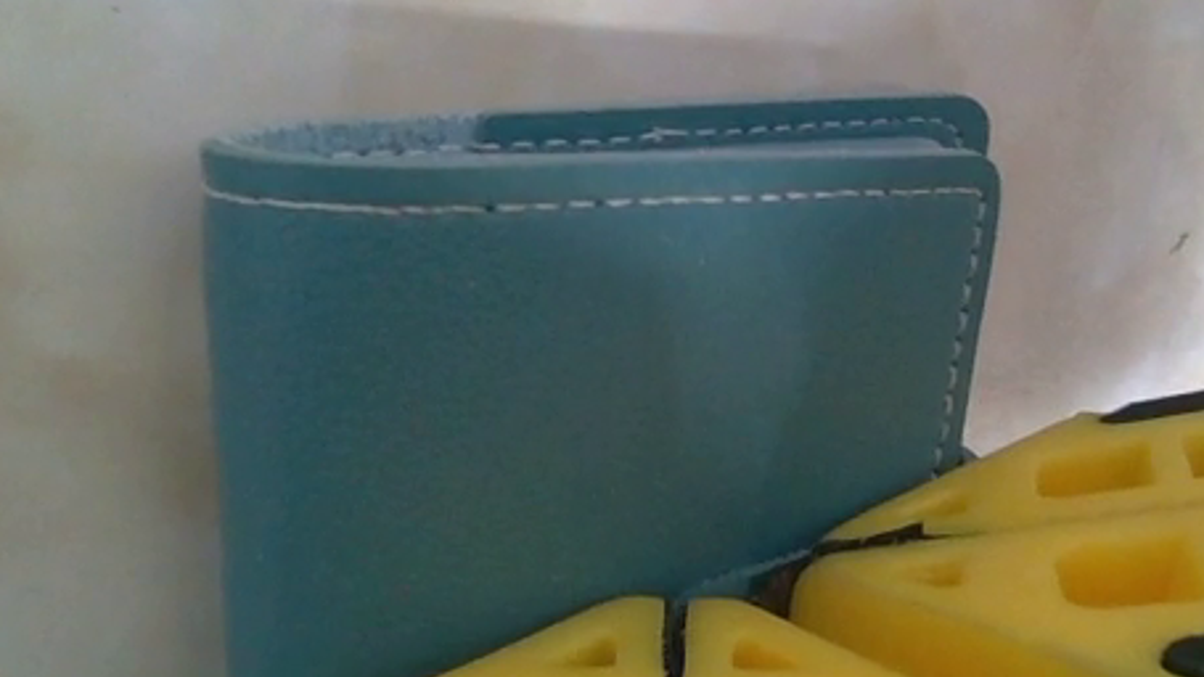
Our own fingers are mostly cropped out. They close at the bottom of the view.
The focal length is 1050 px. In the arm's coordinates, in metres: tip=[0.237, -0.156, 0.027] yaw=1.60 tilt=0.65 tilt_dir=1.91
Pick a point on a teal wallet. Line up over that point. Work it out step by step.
Teal wallet: pixel (546, 366)
Going straight down, the gripper lands at: (586, 578)
Error right in the image ≈ -0.013 m
Error up in the image ≈ 0.030 m
Image right, in the arm's axes = (cos(yaw), sin(yaw)) = (cos(1.60), sin(1.60)) = (-0.029, 1.000)
Image up, in the arm's axes = (-sin(yaw), cos(yaw)) = (-1.000, -0.029)
Move = error right * image right + error up * image up = -0.013 * (-0.029, 1.000) + 0.030 * (-1.000, -0.029) = (-0.030, -0.014) m
Target = tip + move = (0.237, -0.156) + (-0.030, -0.014) = (0.207, -0.170) m
Distance to move = sqrt((-0.030)^2 + (-0.014)^2) = 0.033 m
Lined up to begin with (within 0.02 m)? 0.033 >= 0.02, so no
